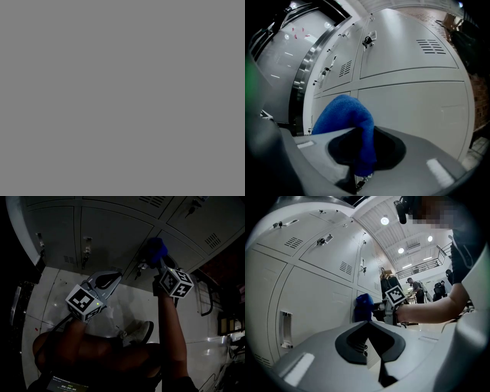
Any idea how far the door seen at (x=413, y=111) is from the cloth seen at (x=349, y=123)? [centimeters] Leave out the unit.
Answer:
11
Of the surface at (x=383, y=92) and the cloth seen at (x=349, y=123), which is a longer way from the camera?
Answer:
surface at (x=383, y=92)
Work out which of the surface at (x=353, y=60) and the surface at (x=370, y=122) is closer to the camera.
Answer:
surface at (x=370, y=122)
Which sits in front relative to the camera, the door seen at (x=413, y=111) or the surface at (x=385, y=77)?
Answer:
door seen at (x=413, y=111)
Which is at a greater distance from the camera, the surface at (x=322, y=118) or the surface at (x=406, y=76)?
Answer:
surface at (x=406, y=76)
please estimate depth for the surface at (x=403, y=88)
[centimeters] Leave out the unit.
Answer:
10
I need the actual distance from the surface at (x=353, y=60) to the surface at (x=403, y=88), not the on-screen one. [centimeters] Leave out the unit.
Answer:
20
